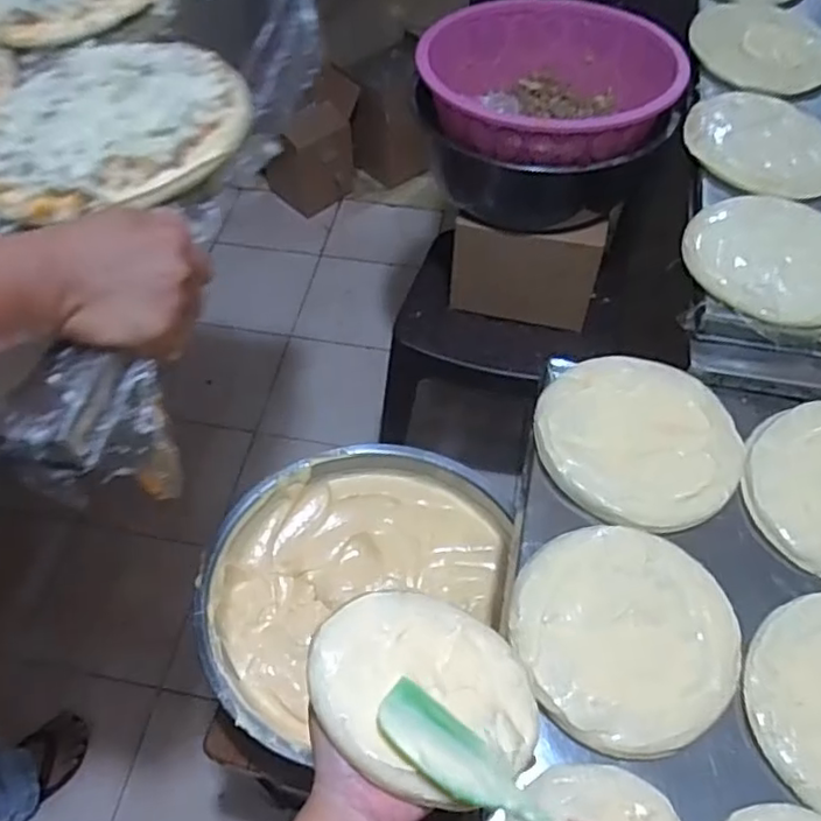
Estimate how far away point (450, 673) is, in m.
0.436
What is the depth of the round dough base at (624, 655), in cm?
62.1
